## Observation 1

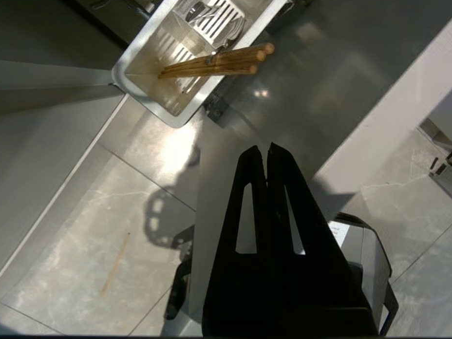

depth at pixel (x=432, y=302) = 111 cm
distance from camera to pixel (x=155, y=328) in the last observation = 106 cm
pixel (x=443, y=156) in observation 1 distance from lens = 91 cm
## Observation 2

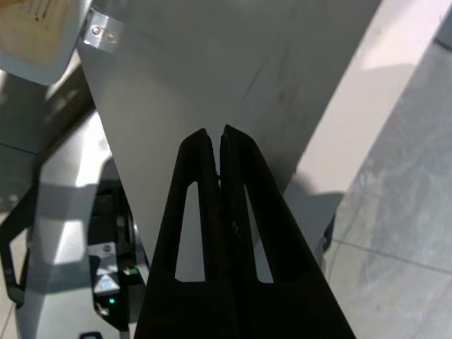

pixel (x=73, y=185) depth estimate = 64 cm
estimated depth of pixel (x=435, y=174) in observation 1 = 90 cm
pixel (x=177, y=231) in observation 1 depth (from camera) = 96 cm
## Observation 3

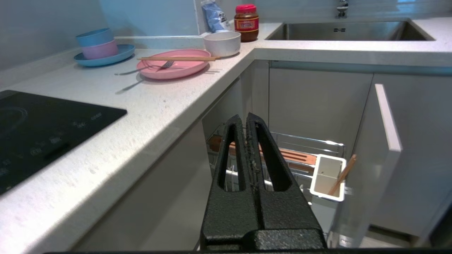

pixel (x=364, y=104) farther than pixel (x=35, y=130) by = 30 cm
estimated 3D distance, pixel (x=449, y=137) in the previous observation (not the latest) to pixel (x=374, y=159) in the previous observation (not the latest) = 22 cm
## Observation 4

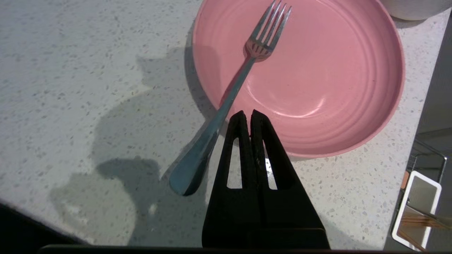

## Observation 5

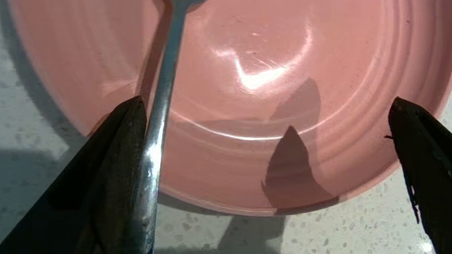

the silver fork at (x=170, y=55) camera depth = 14 cm
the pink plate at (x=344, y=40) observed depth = 18 cm
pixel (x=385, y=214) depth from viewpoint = 18 cm
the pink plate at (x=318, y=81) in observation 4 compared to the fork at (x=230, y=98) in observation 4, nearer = The fork
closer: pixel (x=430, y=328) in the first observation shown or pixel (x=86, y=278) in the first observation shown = Pixel (x=86, y=278) in the first observation shown
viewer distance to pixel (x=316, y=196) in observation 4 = 21 cm
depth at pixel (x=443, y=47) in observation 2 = 108 cm
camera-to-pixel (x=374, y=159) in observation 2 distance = 116 cm
